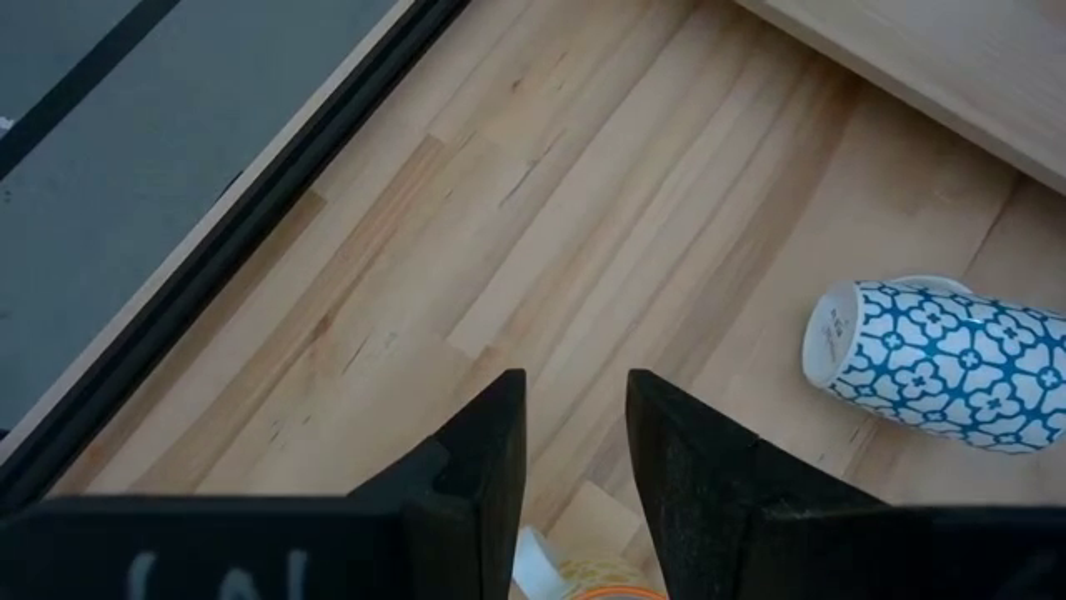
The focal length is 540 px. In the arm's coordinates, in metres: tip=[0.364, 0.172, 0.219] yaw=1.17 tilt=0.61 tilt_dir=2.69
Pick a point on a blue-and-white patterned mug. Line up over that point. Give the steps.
Blue-and-white patterned mug: at (941, 357)
Where the gripper would land: (542, 434)
Offset right in the image ≈ 0.198 m
Offset up in the image ≈ 0.034 m
Image right, in the arm's axes = (cos(yaw), sin(yaw)) = (cos(1.17), sin(1.17)) = (0.390, 0.921)
Image up, in the arm's axes = (-sin(yaw), cos(yaw)) = (-0.921, 0.390)
Move = offset right · image right + offset up · image up = 0.198 · (0.390, 0.921) + 0.034 · (-0.921, 0.390) = (0.046, 0.196) m
Target = tip + move = (0.364, 0.172) + (0.046, 0.196) = (0.410, 0.368) m
Distance to move = √(0.046² + 0.196²) = 0.201 m
Lined up before the move (within 0.02 m)? 0.201 ≥ 0.02, so no
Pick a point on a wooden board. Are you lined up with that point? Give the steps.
Wooden board: at (963, 55)
Where the gripper would land: (542, 434)
Offset right in the image ≈ 0.265 m
Offset up in the image ≈ 0.230 m
Image right, in the arm's axes = (cos(yaw), sin(yaw)) = (cos(1.17), sin(1.17)) = (0.390, 0.921)
Image up, in the arm's axes = (-sin(yaw), cos(yaw)) = (-0.921, 0.390)
Move = offset right · image right + offset up · image up = 0.265 · (0.390, 0.921) + 0.230 · (-0.921, 0.390) = (-0.108, 0.334) m
Target = tip + move = (0.364, 0.172) + (-0.108, 0.334) = (0.256, 0.506) m
Distance to move = √((-0.108)² + 0.334²) = 0.351 m
Lined up (within 0.02 m)? 0.351 ≥ 0.02, so no
